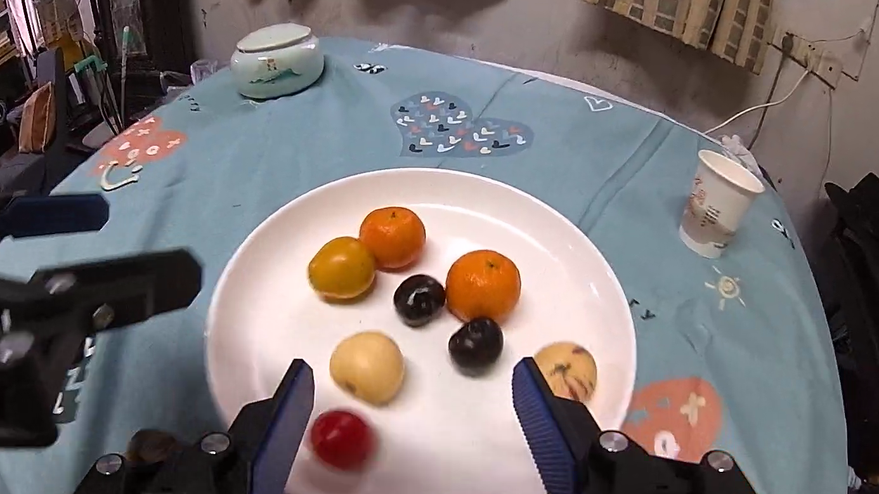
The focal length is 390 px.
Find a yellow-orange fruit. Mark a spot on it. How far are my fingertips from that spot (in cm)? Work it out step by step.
Where the fingertips would meet: pixel (418, 373), depth ≈ 12.9 cm
Yellow-orange fruit: pixel (342, 268), depth ≈ 23.1 cm
Forward = object depth - fingertip depth = 23.1 - 12.9 = 10.2 cm
Right of the fingertips ≈ -4.5 cm
Down from the fingertips ≈ -3.5 cm
Straight-line distance = √(forward² + right² + down²) = √(10.2² + (-4.5)² + (-3.5)²) = 11.7 cm
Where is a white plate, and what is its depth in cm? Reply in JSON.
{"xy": [560, 246], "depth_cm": 26.5}
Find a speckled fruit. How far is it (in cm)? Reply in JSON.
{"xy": [567, 368], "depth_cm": 18.8}
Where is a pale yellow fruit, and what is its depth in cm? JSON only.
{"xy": [367, 366], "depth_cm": 18.9}
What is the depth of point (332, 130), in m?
0.404
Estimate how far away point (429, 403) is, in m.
0.209
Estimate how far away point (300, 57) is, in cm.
45.4
